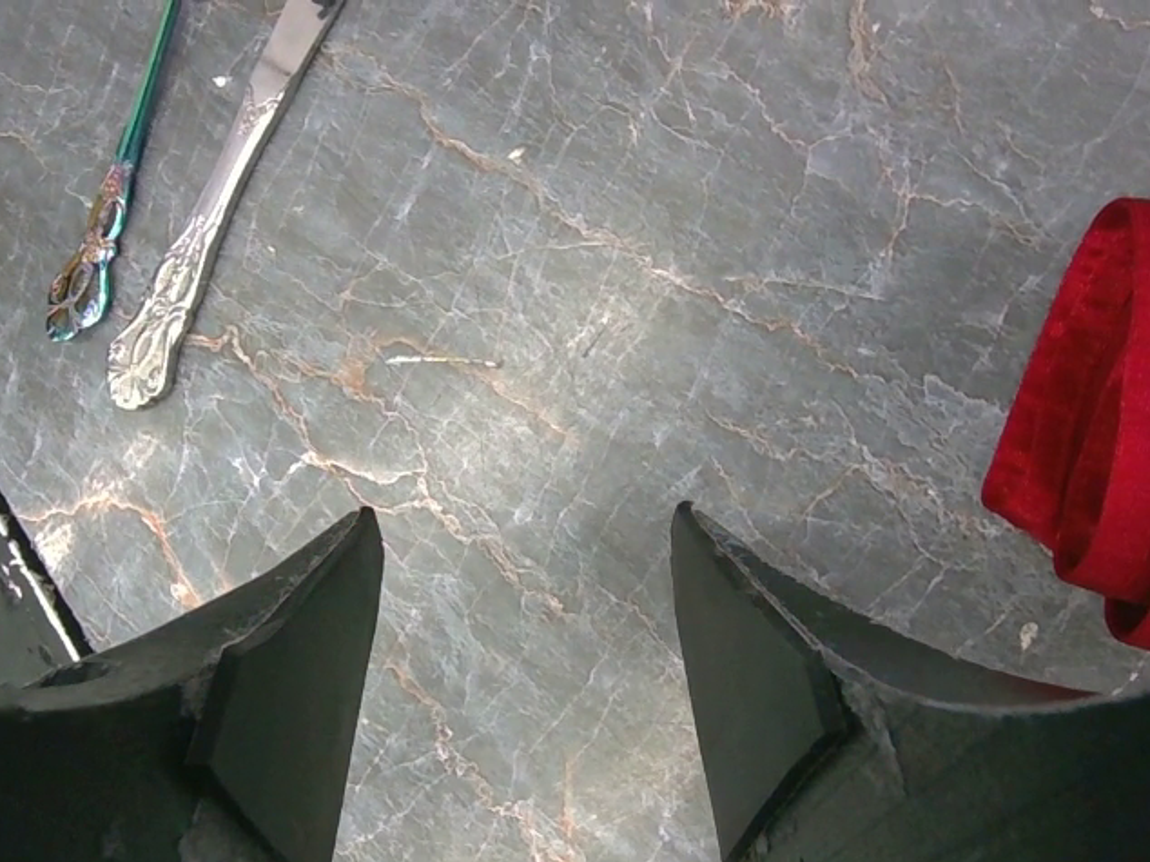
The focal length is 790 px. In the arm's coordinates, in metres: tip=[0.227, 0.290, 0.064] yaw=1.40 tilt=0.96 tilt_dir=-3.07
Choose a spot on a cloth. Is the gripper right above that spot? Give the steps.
Cloth: pixel (1149, 463)
Spot straight below the gripper: (598, 510)
Offset right in the picture ≈ 0.106 m
Offset up in the picture ≈ 0.012 m
Picture right, in the arm's axes = (cos(yaw), sin(yaw)) = (cos(1.40), sin(1.40)) = (0.170, 0.985)
Picture up, in the arm's axes = (-sin(yaw), cos(yaw)) = (-0.985, 0.170)
Move = offset right × picture right + offset up × picture up = 0.106 × (0.170, 0.985) + 0.012 × (-0.985, 0.170) = (0.006, 0.106) m
Target = tip + move = (0.227, 0.290) + (0.006, 0.106) = (0.233, 0.396) m
Length of the move = √(0.006² + 0.106²) = 0.106 m
Lined up (within 0.02 m)? 0.106 ≥ 0.02, so no
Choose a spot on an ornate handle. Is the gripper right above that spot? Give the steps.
Ornate handle: pixel (144, 349)
Spot straight below the gripper: (598, 510)
Offset right in the picture ≈ -0.149 m
Offset up in the picture ≈ 0.047 m
Picture right, in the arm's axes = (cos(yaw), sin(yaw)) = (cos(1.40), sin(1.40)) = (0.170, 0.985)
Picture up, in the arm's axes = (-sin(yaw), cos(yaw)) = (-0.985, 0.170)
Move = offset right × picture right + offset up × picture up = -0.149 × (0.170, 0.985) + 0.047 × (-0.985, 0.170) = (-0.072, -0.139) m
Target = tip + move = (0.227, 0.290) + (-0.072, -0.139) = (0.155, 0.151) m
Length of the move = √((-0.072)² + (-0.139)²) = 0.157 m
Lined up (within 0.02 m)? 0.157 ≥ 0.02, so no
